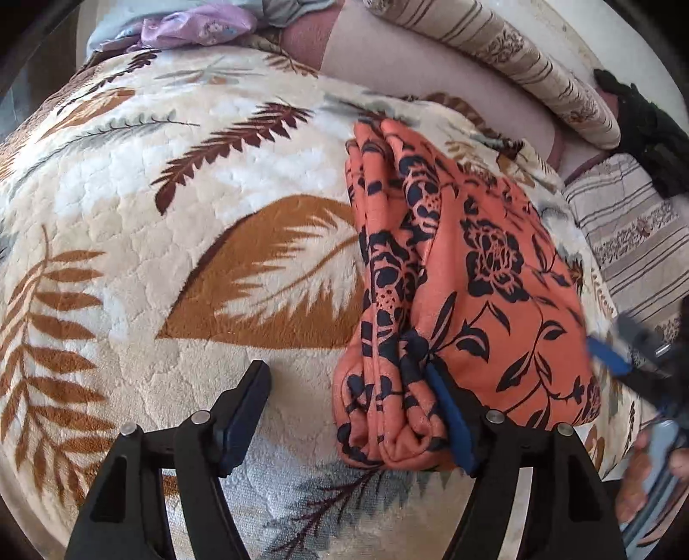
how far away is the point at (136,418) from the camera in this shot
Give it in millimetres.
83 mm or so.

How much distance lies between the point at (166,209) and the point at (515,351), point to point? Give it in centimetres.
roughly 23.1 cm

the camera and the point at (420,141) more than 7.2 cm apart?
Yes.

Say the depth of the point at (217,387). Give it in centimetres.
Maybe 10.6 cm.

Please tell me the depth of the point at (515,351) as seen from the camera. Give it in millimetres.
It's roughly 120 mm from the lens.

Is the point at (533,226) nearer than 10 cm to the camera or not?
No.

